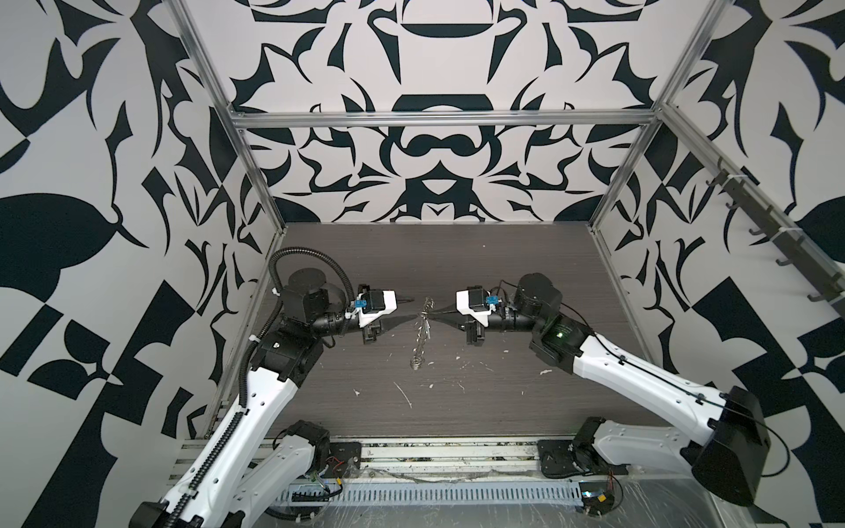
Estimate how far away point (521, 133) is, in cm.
100.7
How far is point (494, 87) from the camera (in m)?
0.893
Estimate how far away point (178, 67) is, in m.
0.766
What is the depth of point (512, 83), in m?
0.890
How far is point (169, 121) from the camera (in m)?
0.736
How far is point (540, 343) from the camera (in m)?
0.558
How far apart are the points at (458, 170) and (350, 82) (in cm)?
41.8
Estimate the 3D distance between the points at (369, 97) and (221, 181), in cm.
47.4
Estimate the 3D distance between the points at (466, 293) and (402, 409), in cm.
46.0
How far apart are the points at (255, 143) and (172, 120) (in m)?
0.270
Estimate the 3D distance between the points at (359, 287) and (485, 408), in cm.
48.5
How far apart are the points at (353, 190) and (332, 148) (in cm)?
17.3
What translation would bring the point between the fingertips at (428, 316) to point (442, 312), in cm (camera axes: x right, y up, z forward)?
2.6, 0.9, -1.6
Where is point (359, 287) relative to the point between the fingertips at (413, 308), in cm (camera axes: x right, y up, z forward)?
-9.4, 4.2, -3.9
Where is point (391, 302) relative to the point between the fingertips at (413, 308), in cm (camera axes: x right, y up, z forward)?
-3.3, 2.5, -10.4
